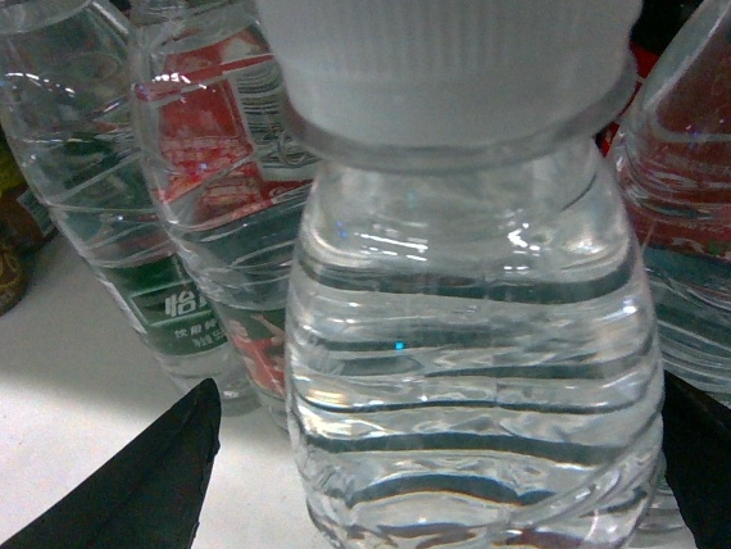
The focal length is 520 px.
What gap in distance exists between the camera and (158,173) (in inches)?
5.48

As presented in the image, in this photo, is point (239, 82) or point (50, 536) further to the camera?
point (239, 82)

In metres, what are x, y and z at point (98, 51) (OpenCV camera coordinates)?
(-0.082, -0.069, 0.158)

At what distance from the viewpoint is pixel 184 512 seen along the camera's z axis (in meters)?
0.086

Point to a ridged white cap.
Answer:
(448,33)

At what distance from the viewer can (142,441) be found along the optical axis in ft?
0.261

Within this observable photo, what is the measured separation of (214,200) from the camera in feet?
0.462

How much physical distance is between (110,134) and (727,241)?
17.4cm

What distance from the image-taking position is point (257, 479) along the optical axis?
244 mm

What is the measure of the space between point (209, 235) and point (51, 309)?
0.873ft

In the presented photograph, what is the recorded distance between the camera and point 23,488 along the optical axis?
0.260 metres

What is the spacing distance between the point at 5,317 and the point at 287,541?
0.869ft

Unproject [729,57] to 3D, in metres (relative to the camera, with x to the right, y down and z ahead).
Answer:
(0.068, -0.041, 0.092)

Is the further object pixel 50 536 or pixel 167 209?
pixel 167 209

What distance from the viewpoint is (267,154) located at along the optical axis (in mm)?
135

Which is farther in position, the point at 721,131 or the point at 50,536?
the point at 721,131

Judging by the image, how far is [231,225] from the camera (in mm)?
145

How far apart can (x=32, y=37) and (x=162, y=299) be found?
97 mm
